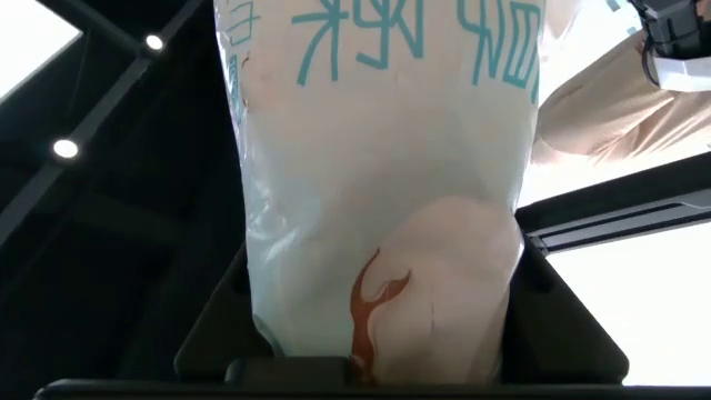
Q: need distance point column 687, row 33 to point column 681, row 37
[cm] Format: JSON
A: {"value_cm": 0.6}
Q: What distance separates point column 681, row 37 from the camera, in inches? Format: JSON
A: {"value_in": 17.2}
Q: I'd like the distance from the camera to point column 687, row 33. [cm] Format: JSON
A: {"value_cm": 43.4}
